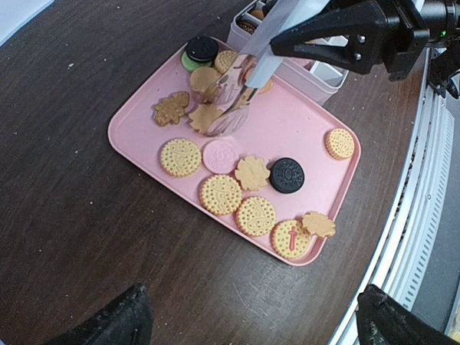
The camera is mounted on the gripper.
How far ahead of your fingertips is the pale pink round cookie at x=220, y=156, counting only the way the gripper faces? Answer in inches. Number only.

8.9

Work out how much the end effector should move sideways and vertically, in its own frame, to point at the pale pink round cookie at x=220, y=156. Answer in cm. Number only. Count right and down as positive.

-4.2, 2.8

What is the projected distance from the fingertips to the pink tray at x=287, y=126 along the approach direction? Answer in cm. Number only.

28.5

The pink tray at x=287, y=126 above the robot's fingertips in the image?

yes

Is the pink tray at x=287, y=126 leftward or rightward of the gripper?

right

